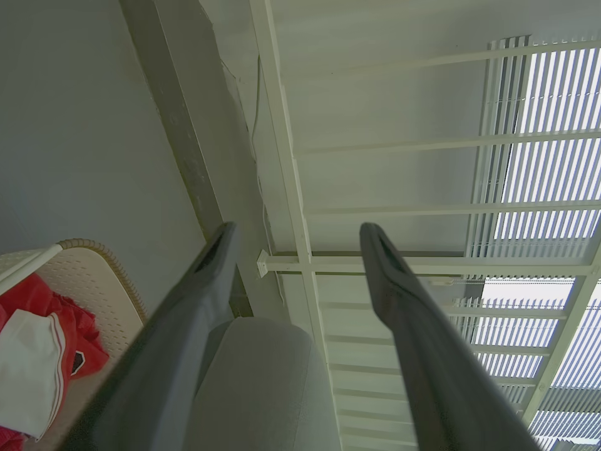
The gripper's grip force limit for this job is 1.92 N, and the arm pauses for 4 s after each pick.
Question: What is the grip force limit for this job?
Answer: The grip force limit is 1.92 N.

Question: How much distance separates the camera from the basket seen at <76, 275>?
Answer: 15.6 inches

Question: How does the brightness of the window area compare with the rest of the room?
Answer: The window area is very bright, while the rest of the room looks dim.

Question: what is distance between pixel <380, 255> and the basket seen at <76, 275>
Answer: 17.6 inches

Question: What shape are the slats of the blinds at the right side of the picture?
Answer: The slats are long, thin and straight strips.

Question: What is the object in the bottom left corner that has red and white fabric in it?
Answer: It is a light-coloured basket with cloth items inside.

